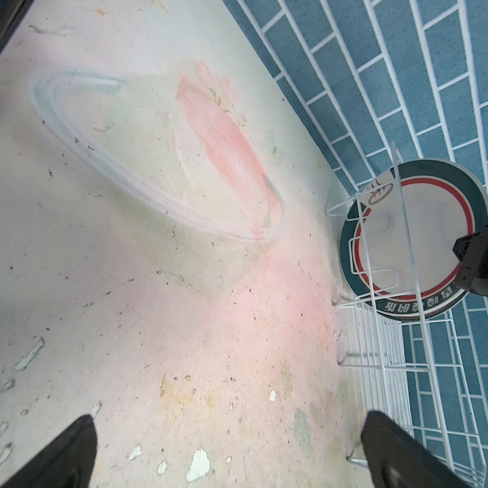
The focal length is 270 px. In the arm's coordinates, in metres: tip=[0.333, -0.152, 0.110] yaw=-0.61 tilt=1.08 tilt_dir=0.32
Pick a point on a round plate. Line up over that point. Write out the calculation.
Round plate: at (447, 200)
Spot straight below the gripper: (103, 392)
Gap right in the image ≈ 0.310 m
Gap up in the image ≈ 0.184 m
Image right, in the arm's axes = (cos(yaw), sin(yaw)) = (cos(-0.61), sin(-0.61)) = (0.820, -0.573)
Image up, in the arm's axes = (-sin(yaw), cos(yaw)) = (0.573, 0.820)
Move = gap right × image right + gap up × image up = 0.310 × (0.820, -0.573) + 0.184 × (0.573, 0.820) = (0.360, -0.027) m
Goal = tip + move = (0.333, -0.152) + (0.360, -0.027) = (0.693, -0.179) m
Distance to move = √(0.360² + (-0.027)²) = 0.361 m
Lined up before moving (within 0.02 m)? 0.361 ≥ 0.02, so no
